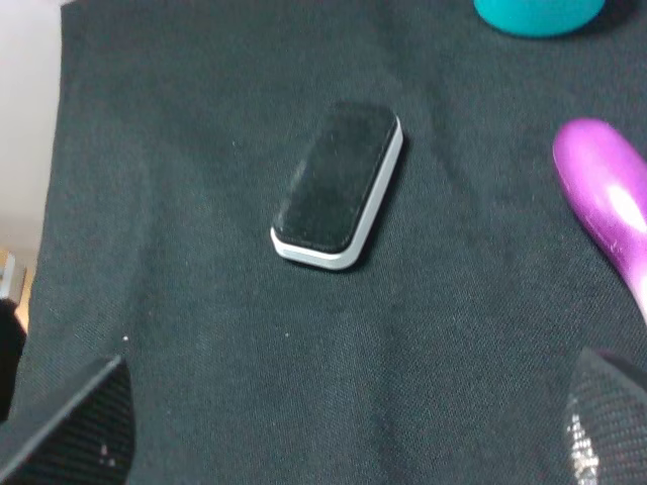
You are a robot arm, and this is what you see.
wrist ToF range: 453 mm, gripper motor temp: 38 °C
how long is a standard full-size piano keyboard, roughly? A full 88-key piano keyboard is about 1.2 m long.
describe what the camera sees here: A black-topped, white-edged block that looks like an eraser lies on a dark cloth, with a purple object at the right, part of a teal object at the top and gripper fingers in the lower corners.
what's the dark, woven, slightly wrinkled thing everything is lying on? A dark cloth
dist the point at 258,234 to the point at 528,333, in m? 0.191 m
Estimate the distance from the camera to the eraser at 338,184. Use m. 0.415 m
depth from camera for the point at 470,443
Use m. 0.342 m
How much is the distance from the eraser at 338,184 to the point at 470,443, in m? 0.181 m
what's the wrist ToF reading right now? The wrist ToF reads 453 mm.
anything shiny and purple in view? Yes, there's a shiny purple object with a rounded end at the right edge.
